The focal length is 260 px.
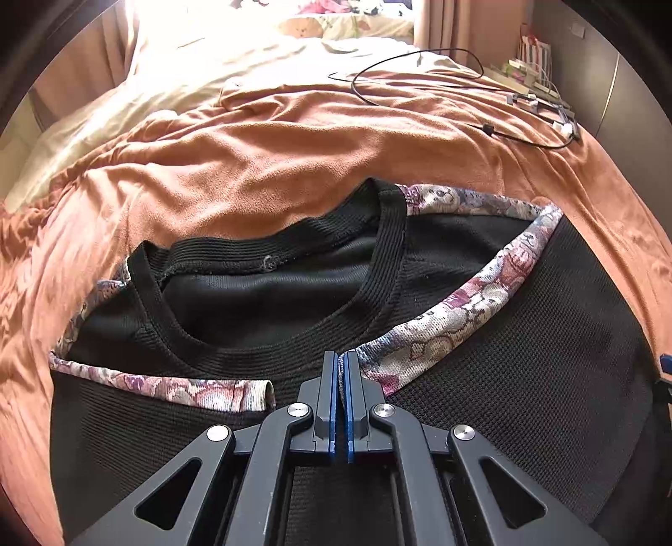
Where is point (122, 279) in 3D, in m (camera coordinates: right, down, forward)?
(-0.156, -0.008, 0.138)

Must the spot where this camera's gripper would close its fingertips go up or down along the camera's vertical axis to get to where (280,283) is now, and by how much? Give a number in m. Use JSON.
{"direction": "up", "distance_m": 0.039}

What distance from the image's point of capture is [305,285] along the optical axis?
0.468 ft

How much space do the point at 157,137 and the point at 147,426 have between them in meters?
0.373

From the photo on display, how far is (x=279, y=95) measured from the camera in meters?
0.240

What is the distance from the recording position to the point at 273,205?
0.531ft

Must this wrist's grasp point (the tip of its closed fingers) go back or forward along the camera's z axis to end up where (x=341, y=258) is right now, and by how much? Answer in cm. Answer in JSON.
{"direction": "forward", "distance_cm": 2.5}

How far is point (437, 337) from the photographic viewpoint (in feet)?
0.391

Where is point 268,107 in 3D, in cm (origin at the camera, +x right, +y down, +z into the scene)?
(-8.2, -21.5, 23.9)

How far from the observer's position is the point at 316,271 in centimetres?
15.2

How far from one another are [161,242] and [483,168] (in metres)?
0.268

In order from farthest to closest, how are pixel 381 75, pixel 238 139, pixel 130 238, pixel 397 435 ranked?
pixel 381 75 → pixel 238 139 → pixel 130 238 → pixel 397 435

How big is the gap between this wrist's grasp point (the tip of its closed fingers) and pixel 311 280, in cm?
4.6

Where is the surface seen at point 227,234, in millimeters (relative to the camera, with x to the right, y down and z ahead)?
(-73, -37, 156)

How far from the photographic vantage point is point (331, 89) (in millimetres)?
250

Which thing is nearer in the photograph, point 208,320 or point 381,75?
point 208,320

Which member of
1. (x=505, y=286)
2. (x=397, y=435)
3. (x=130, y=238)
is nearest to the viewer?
(x=397, y=435)

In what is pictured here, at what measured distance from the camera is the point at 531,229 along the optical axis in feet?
0.496

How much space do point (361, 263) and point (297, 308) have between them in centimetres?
4.8

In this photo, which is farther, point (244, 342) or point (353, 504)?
point (244, 342)

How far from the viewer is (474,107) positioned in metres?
0.227

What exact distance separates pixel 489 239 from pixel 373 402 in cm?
14.5

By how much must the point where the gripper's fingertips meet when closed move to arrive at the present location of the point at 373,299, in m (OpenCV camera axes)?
(0.019, -0.030, 0.008)

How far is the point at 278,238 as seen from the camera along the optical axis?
156 millimetres

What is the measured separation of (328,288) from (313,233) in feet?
0.130

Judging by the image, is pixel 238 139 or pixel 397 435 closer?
pixel 397 435

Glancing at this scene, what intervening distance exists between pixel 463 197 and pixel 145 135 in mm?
436
